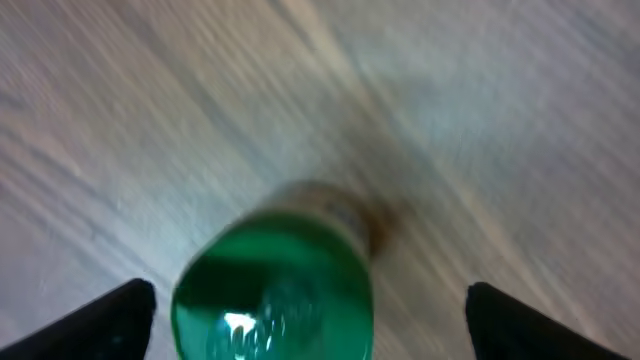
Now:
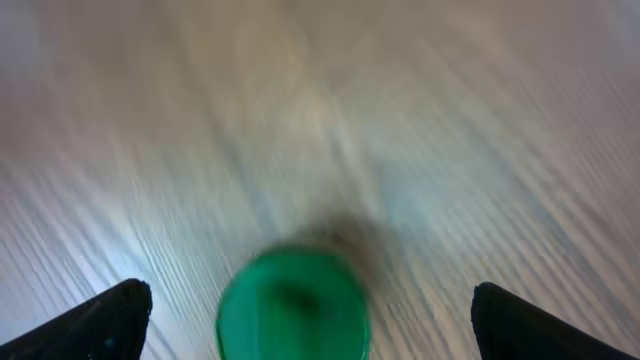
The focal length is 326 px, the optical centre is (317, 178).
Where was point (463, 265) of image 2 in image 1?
[464, 103]
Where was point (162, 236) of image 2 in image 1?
[102, 153]
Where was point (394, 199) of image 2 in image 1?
[360, 38]
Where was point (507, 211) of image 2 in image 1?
[515, 16]
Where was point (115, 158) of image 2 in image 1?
[23, 75]
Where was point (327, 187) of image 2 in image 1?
[272, 44]
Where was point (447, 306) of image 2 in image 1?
[450, 159]
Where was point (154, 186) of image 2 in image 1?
[76, 97]
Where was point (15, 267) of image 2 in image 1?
out of view
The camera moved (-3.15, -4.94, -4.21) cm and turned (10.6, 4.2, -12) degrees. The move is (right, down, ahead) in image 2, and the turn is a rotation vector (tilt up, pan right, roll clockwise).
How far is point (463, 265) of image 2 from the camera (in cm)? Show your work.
Match in image 1: (464, 103)
Lens distortion: small
With the camera's turn undone = (464, 103) rotated by (-10.6, -4.2, 12) degrees = (440, 194)
Disparity in y = 194 − 265 = -71 px
Pixels from centre = 194 − 178 = 16 px
Depth = (focal length × move down − pixels from centre × move ahead) ÷ disparity = (326 × (-4.94) − 16 × (-4.21)) ÷ (-71) = (-1610.44 − (-67.36)) ÷ (-71) = -1543.08 ÷ (-71) = 21.7 cm
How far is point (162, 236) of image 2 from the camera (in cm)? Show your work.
Match in image 1: (102, 153)
Lens distortion: small
With the camera's turn undone = (102, 153) rotated by (-10.6, -4.2, 12) degrees = (73, 165)
Disparity in x = 73 − 162 = -89 px
Pixels from centre = 73 − 317 = -244 px
Depth = (focal length × move right − pixels from centre × move ahead) ÷ disparity = (326 × (-3.15) − (-244) × (-4.21)) ÷ (-89) = (-1026.9 − 1027.24) ÷ (-89) = -2054.14 ÷ (-89) = 23.1 cm
